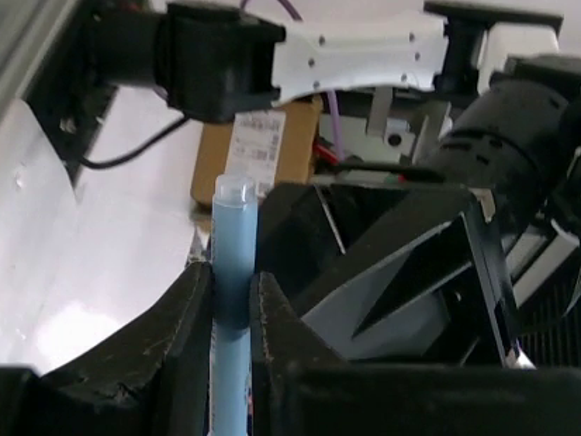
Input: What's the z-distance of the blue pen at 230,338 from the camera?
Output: The scene depth at the blue pen at 230,338 is 14.9cm.
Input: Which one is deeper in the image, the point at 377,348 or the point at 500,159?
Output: Of the point at 500,159 and the point at 377,348, the more distant from the viewpoint is the point at 500,159.
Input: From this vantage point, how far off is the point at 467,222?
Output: Looking through the camera, the point at 467,222 is about 18.1cm away.
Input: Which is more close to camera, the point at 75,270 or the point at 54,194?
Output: Of the point at 75,270 and the point at 54,194, the one in front from the camera's view is the point at 54,194.
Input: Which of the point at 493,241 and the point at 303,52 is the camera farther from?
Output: Of the point at 493,241 and the point at 303,52, the more remote from the camera is the point at 303,52.
